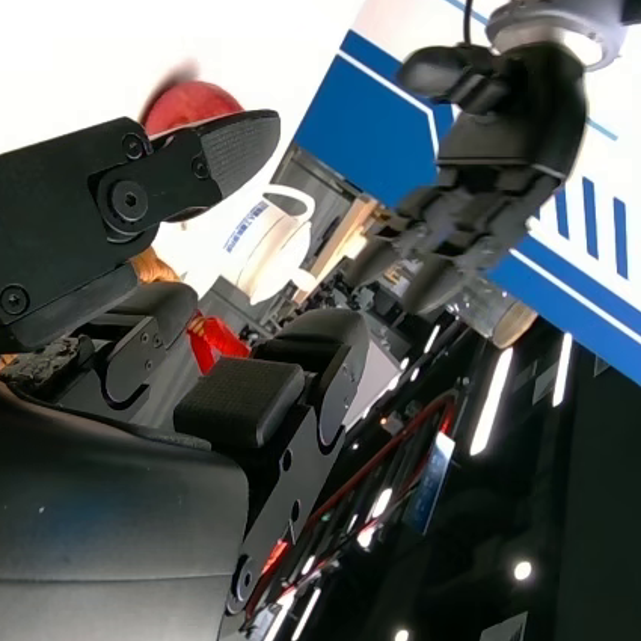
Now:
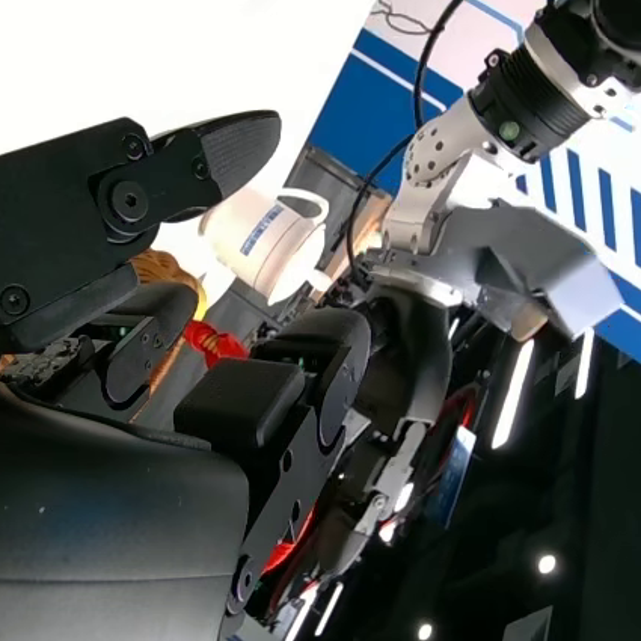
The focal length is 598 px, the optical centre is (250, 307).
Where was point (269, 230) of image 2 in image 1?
[253, 226]
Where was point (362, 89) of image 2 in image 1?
[348, 90]
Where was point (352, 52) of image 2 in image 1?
[338, 53]
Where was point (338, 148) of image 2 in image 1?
[323, 150]
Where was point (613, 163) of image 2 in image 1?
[595, 174]
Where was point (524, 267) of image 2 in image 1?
moved
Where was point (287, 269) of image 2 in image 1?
[271, 267]
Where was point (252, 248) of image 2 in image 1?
[235, 245]
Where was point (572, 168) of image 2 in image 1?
hidden
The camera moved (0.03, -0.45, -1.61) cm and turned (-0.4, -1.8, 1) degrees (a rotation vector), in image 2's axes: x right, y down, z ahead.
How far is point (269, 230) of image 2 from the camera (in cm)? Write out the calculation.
Same point in image 1: (253, 226)
Lens distortion: small
With the camera's turn undone = (253, 226) rotated by (0.4, 1.8, -1) degrees = (270, 221)
Disparity in y = 221 - 230 = -9 px, too small to triangulate
Depth by eye ~ 53.1 cm
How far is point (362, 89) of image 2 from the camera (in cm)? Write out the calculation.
Same point in image 1: (348, 90)
Lens distortion: small
With the camera's turn undone = (348, 90) rotated by (0.4, 1.8, -1) degrees = (364, 82)
Disparity in y = 82 - 89 = -7 px, too small to triangulate
Depth by eye ~ 123.0 cm
